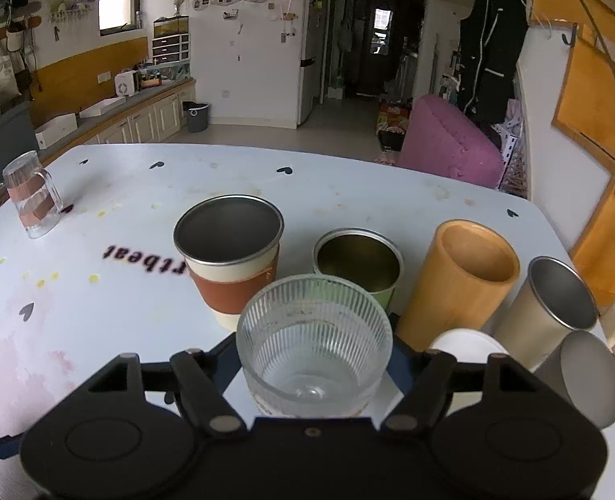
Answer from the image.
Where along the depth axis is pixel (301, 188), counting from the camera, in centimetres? It's 42.7 centimetres away.
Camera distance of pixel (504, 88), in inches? Depth: 23.4 inches.
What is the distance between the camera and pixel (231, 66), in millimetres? 2235 millimetres from the camera.
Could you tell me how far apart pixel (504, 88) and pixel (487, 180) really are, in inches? Just about 11.1 inches.
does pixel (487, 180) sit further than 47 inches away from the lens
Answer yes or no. No.
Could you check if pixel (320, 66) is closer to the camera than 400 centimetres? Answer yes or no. Yes.
